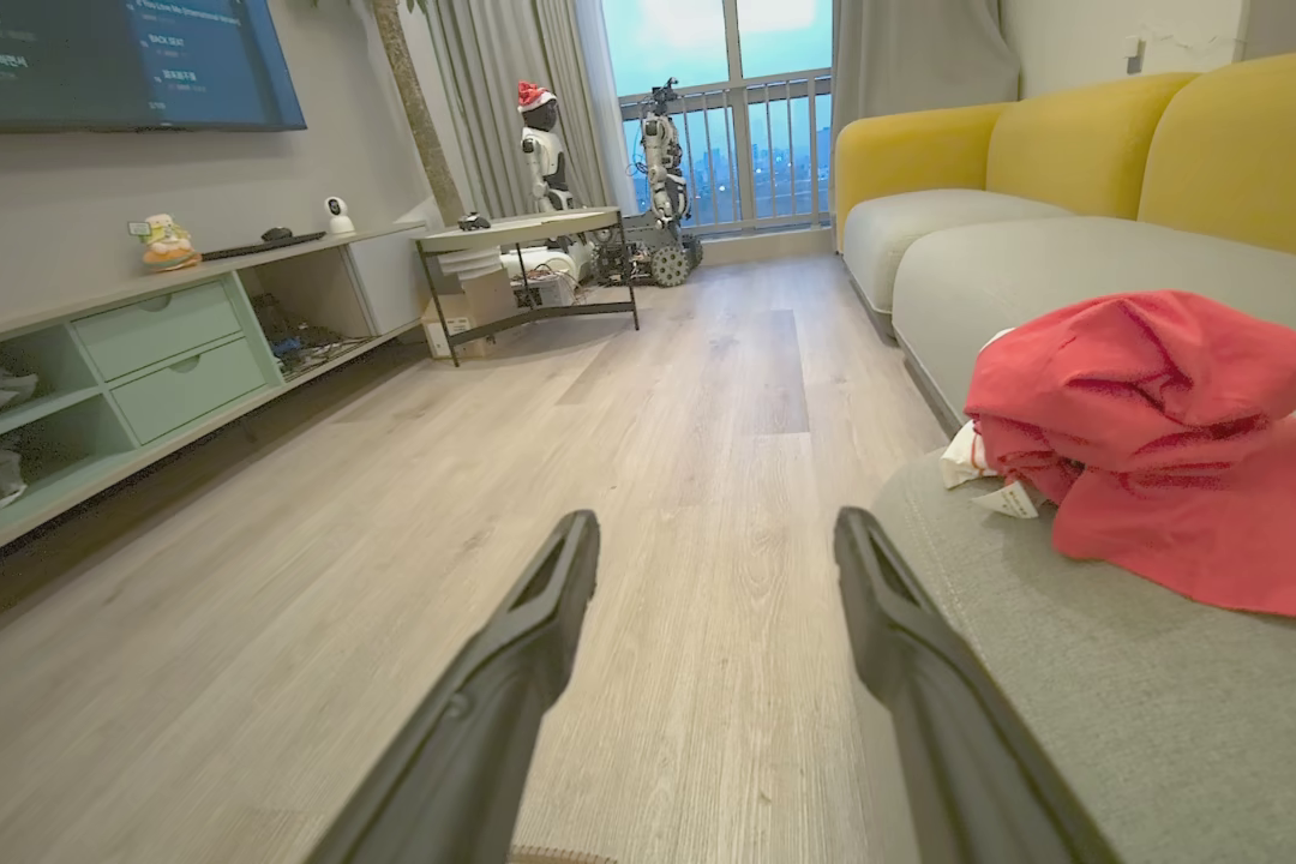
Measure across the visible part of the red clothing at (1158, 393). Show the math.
Real size ≈ 15.3 cm
Opposite edges: (1131, 570), (1175, 291)
Apparent size = √((1175 - 1131)² + (570 - 291)²) = 282 px
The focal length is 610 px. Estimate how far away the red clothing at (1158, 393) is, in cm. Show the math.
Distance from the camera = focal length × real size / apparent size = 610 × 15.3 / 282 = 33.1 cm
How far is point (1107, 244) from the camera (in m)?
1.107
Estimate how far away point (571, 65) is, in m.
3.284
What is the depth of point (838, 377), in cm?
169.6
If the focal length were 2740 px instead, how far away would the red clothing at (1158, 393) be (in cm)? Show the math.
Distance from the camera = focal length × real size / apparent size = 2740 × 15.3 / 282 = 148.7 cm
